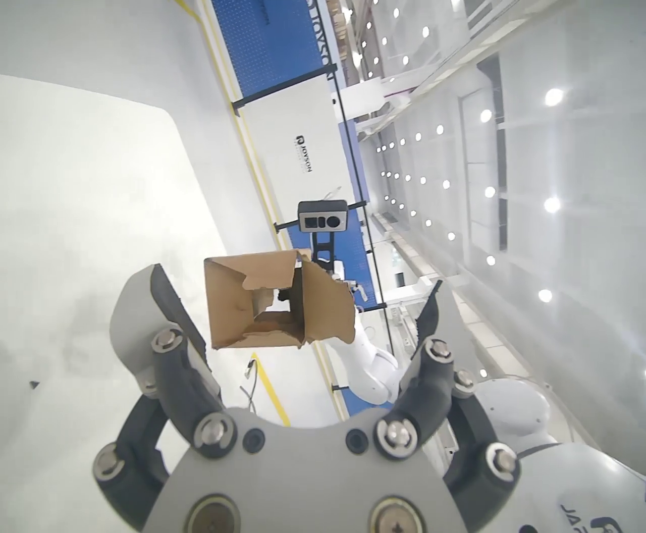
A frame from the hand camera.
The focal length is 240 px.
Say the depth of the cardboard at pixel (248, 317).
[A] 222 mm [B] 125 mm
A
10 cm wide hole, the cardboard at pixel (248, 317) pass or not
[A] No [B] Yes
B
